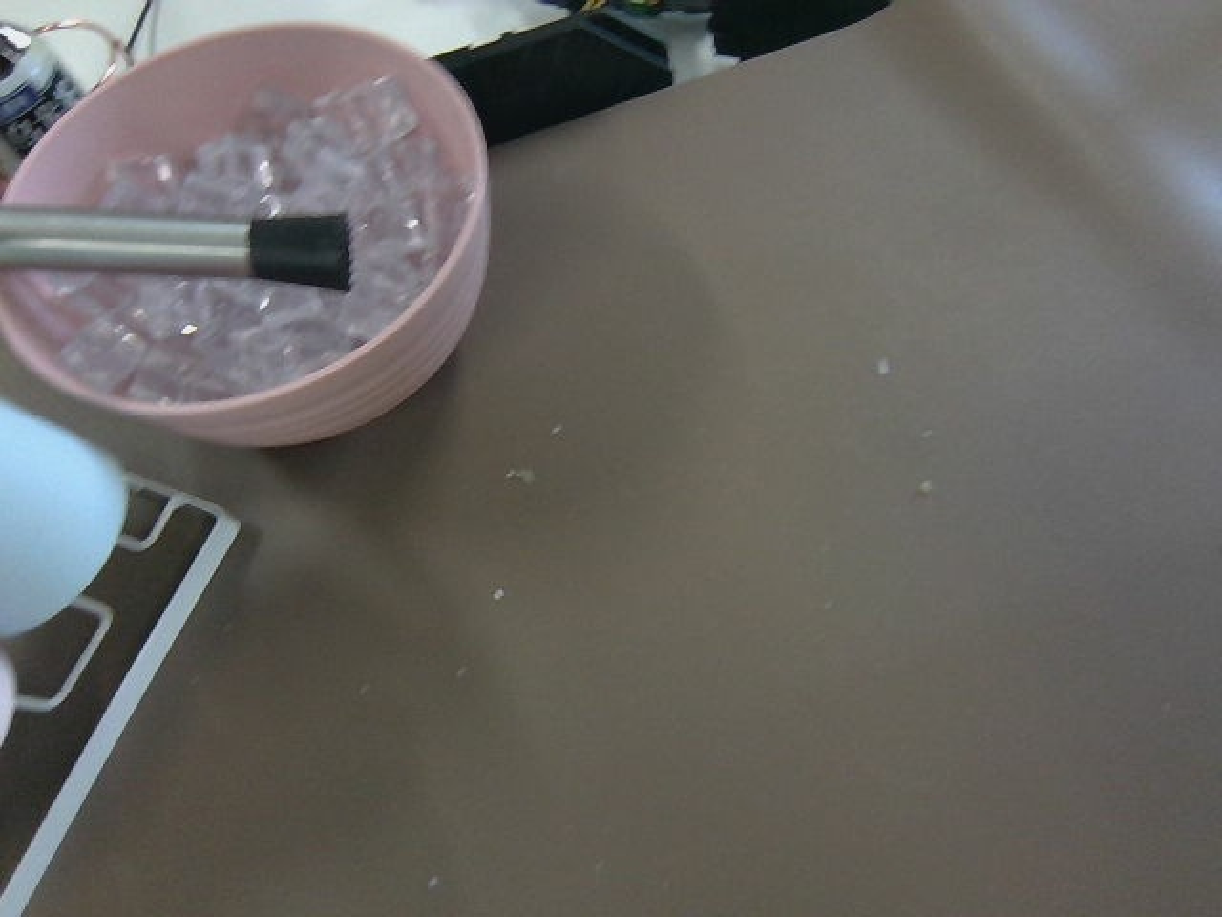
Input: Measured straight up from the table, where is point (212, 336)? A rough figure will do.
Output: Around 5 centimeters.
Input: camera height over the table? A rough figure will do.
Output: Around 34 centimeters.
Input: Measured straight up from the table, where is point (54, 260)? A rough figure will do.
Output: Around 10 centimeters.
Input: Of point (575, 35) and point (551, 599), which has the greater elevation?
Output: Point (575, 35).
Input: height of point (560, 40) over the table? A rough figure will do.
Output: Around 3 centimeters.
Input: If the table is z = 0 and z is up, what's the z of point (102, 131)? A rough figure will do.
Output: Around 8 centimeters.
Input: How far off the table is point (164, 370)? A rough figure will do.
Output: Around 6 centimeters.
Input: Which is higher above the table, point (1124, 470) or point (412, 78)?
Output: Point (412, 78).
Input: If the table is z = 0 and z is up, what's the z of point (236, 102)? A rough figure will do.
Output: Around 7 centimeters.
